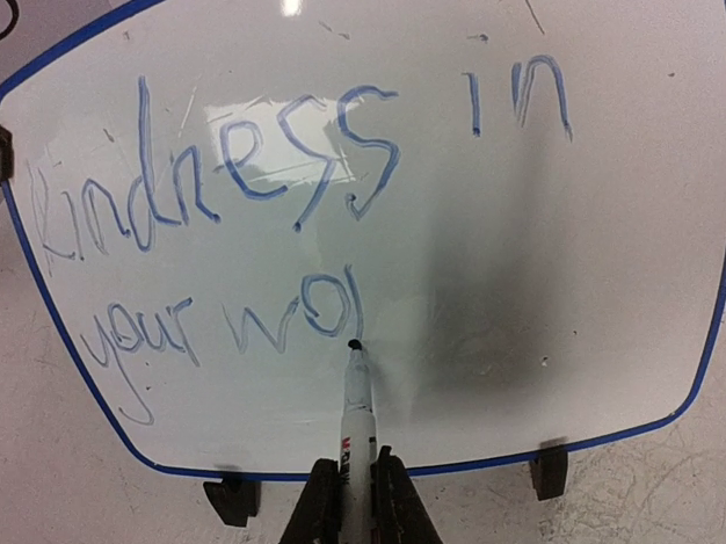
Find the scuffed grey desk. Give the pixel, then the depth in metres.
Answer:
(62, 506), 0.198 metres

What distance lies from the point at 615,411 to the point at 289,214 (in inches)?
6.34

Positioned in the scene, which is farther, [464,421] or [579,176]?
[464,421]

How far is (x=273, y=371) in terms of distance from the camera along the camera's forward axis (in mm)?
149

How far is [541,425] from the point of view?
15.3 cm

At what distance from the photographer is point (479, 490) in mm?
178

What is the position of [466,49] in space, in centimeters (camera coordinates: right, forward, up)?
(3.0, 9.9, 6.3)

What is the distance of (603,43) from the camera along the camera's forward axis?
3.66 inches

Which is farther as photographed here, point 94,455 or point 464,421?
point 94,455

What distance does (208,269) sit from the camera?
13.3 centimetres

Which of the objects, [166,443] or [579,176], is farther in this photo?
[166,443]

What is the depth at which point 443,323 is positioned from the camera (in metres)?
0.135

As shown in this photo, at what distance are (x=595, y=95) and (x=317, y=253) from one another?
10.2 centimetres

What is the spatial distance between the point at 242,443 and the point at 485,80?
176mm

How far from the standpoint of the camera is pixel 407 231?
123 millimetres

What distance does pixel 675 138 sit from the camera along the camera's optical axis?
102 mm

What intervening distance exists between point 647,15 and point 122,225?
0.195m

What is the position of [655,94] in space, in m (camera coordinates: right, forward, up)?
(0.095, 0.097, 0.057)
